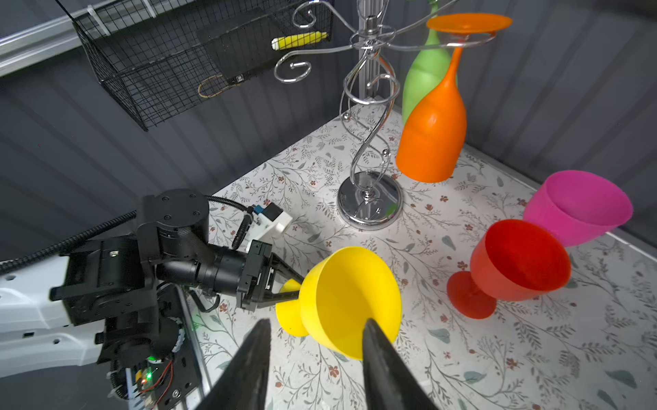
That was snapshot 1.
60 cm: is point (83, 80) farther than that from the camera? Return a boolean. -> false
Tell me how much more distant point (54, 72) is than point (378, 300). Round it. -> 16 cm
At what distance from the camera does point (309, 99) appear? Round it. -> 69 cm
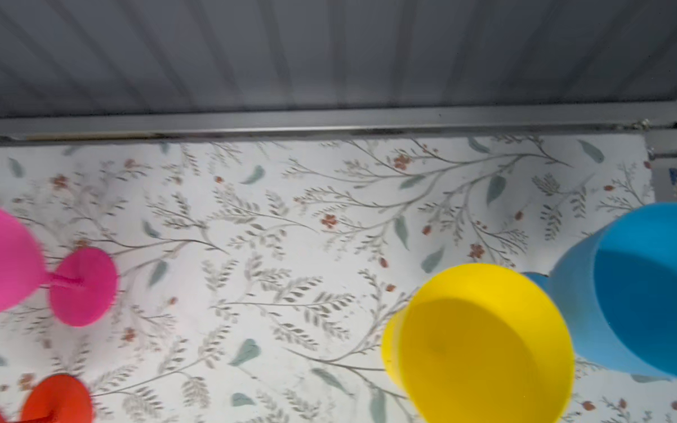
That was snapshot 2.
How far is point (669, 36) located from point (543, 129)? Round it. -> 11 cm
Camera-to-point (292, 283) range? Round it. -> 36 cm
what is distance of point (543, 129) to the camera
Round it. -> 40 cm
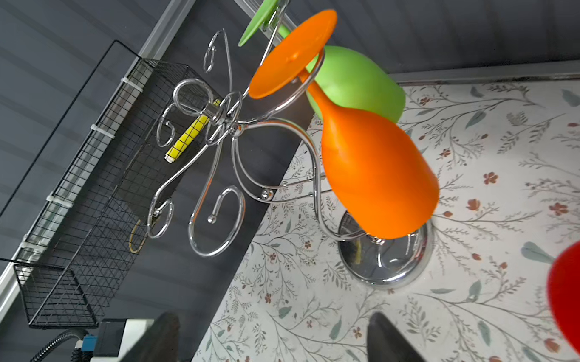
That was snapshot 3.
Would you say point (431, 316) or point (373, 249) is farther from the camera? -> point (373, 249)
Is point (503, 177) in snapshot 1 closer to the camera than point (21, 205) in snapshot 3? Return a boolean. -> false
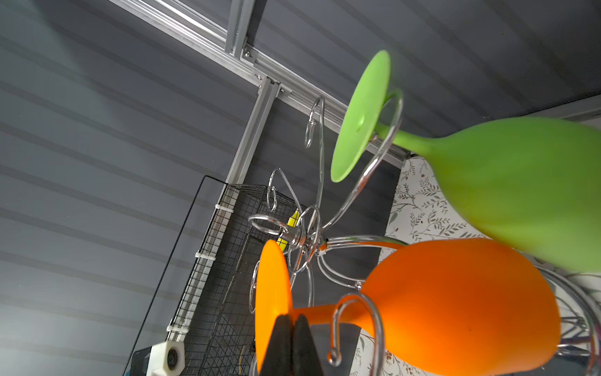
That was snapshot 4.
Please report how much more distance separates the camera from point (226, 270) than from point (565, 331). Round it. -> 20 cm
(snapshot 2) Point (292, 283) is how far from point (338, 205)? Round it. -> 9 cm
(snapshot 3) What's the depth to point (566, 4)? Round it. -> 35 cm
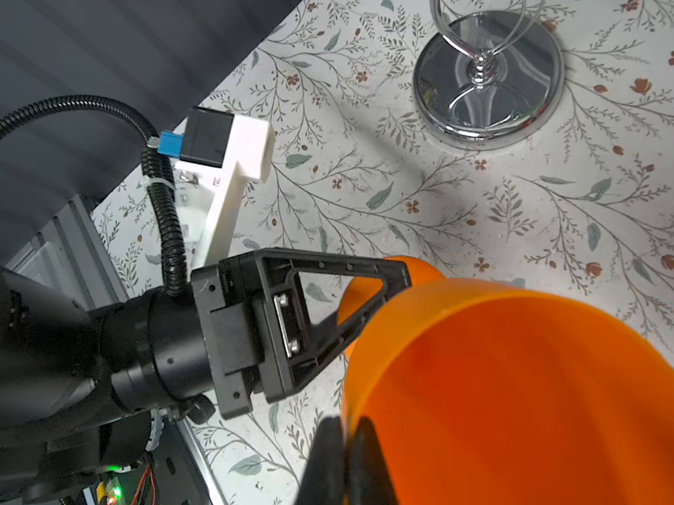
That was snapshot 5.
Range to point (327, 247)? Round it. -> 43 cm
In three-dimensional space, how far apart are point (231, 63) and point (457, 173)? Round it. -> 37 cm
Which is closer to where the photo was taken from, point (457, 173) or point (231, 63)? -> point (457, 173)
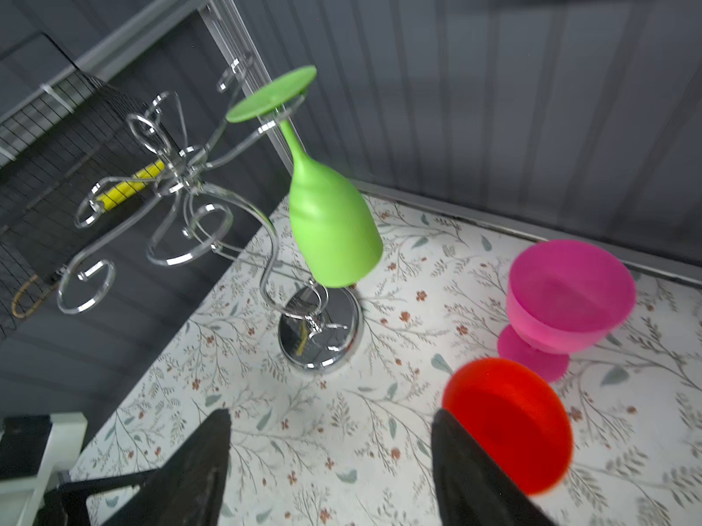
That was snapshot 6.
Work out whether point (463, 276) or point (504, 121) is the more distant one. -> point (463, 276)
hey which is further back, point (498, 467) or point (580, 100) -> point (580, 100)
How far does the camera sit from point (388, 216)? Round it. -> 57 cm
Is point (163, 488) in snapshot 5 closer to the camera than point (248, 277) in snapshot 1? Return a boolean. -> false
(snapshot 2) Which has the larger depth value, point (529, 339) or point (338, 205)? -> point (338, 205)
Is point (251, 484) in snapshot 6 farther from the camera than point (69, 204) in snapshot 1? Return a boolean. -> false
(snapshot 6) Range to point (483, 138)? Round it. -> 43 cm
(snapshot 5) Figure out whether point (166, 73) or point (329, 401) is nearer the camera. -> point (329, 401)
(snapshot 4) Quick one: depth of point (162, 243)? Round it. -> 43 cm
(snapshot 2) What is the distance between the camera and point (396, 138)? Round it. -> 40 cm
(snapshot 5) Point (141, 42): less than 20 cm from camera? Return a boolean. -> false
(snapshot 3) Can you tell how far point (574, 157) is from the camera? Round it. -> 35 cm
